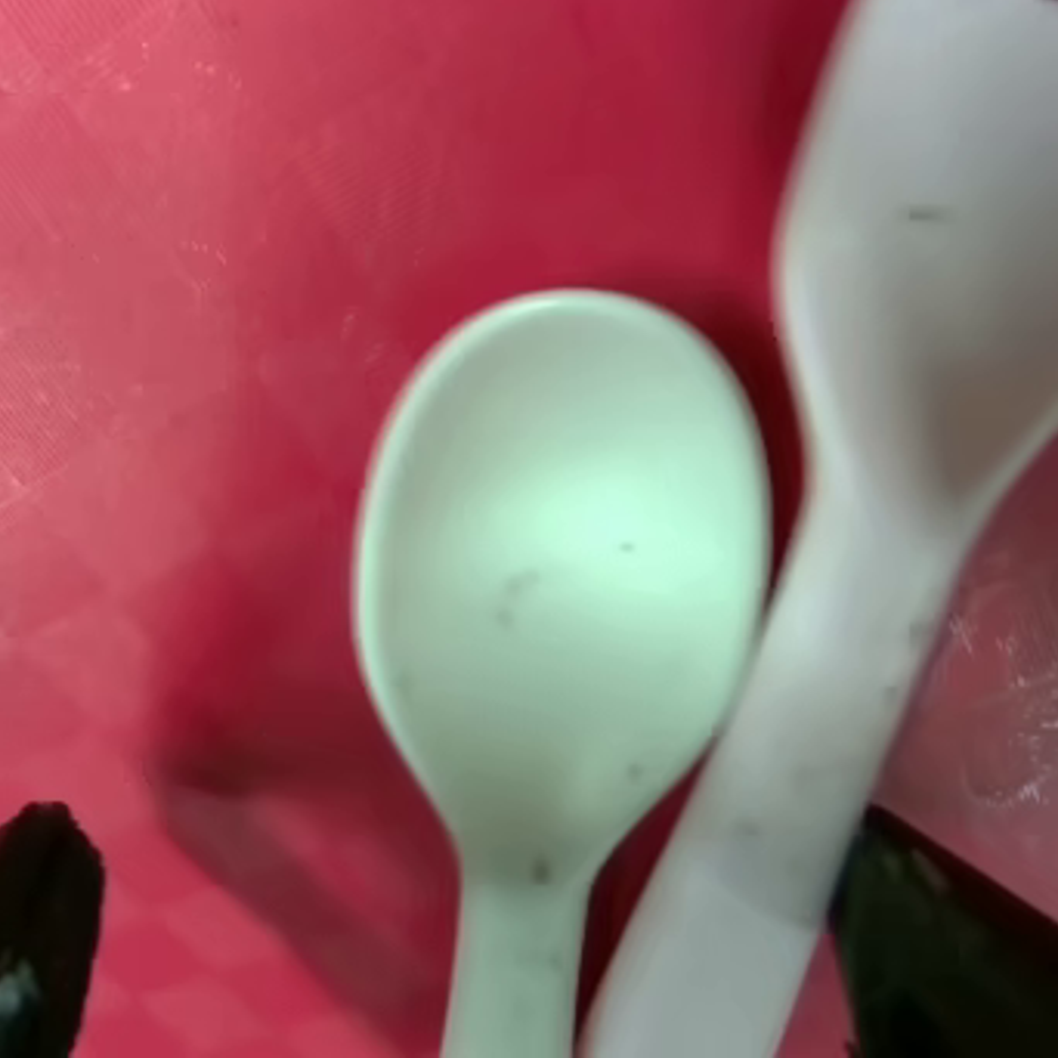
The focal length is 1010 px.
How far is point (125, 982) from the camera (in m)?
0.125
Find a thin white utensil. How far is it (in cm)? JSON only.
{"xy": [564, 549], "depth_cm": 8.0}
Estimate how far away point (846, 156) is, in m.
0.069
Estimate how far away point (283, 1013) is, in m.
0.127
